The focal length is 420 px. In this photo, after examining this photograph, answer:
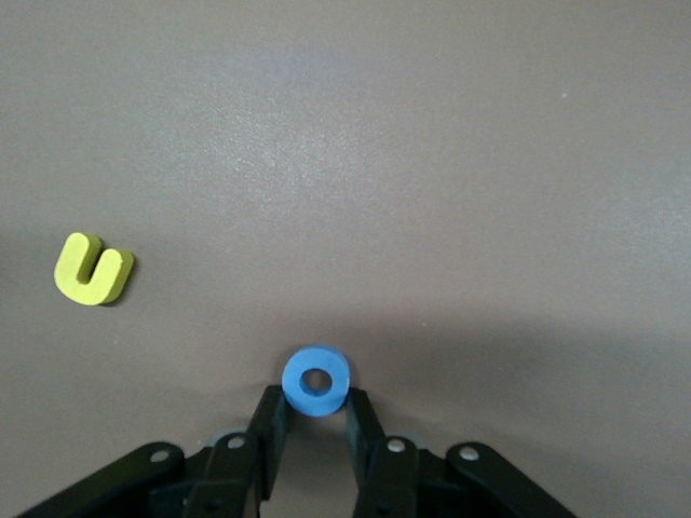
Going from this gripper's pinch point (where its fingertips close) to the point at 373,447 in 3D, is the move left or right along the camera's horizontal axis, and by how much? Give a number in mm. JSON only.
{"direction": "right", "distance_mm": 18}

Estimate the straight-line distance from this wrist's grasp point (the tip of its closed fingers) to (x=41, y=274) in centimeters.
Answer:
12.4

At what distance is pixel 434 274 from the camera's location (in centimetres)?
15.6

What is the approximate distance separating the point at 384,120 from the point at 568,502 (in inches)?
6.23

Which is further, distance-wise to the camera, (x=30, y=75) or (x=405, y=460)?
(x=30, y=75)

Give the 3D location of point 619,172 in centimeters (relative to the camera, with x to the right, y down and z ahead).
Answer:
(9.9, -3.2, 15.1)

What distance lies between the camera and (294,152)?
15.8cm

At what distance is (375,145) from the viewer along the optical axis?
0.156m

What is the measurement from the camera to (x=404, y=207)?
6.14 inches

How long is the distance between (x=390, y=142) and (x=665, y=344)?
12.5 cm

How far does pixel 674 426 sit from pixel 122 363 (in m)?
0.209

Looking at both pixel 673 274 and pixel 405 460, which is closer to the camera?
pixel 405 460

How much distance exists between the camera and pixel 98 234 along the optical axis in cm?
16.3

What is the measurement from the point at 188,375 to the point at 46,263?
0.236 feet

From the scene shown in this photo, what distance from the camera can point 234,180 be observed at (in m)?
0.160

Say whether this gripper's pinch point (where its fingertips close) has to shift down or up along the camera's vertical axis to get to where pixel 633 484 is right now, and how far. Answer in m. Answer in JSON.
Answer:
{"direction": "down", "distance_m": 0.023}

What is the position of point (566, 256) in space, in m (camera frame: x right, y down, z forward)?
(0.080, -0.002, 0.153)

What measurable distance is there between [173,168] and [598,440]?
19.0cm

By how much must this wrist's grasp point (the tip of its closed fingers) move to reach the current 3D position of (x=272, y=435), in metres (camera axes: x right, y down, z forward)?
(-0.014, -0.002, -0.027)

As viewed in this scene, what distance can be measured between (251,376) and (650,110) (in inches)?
6.98

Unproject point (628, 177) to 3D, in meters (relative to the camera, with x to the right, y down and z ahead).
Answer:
(0.102, -0.030, 0.151)

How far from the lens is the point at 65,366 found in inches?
6.49

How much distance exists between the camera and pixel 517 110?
153 millimetres

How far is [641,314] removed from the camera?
15.1cm
